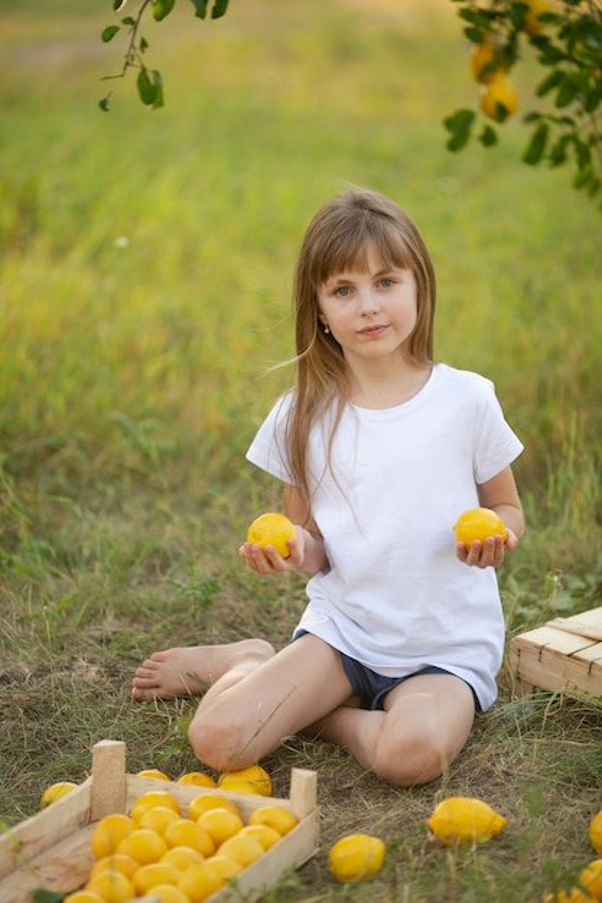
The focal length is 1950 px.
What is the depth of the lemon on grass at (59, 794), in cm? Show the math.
Opposite edges: (40, 807), (76, 784)
Physical size ≈ 4.8 cm
Size in the image = √((76 - 40)² + (807 - 784)²) = 43 px
Distance from the camera = focal length × physical size / size in the image = 1950 × 4.8 / 43 = 217.7 cm
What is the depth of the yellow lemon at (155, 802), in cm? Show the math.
Opposite edges: (130, 812), (180, 808)
Physical size ≈ 5.4 cm
Size in the image = √((180 - 130)² + (812 - 808)²) = 50 px
Distance from the camera = focal length × physical size / size in the image = 1950 × 5.4 / 50 = 210.6 cm
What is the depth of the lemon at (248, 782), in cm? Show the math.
Opposite edges: (218, 778), (272, 786)
Physical size ≈ 6.2 cm
Size in the image = √((272 - 218)² + (786 - 778)²) = 55 px
Distance from the camera = focal length × physical size / size in the image = 1950 × 6.2 / 55 = 219.8 cm
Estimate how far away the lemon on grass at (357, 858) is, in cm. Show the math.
Opposite edges: (328, 858), (385, 858)
Physical size ≈ 5.9 cm
Size in the image = 385 - 328 = 57 px
Distance from the camera = focal length × physical size / size in the image = 1950 × 5.9 / 57 = 201.8 cm
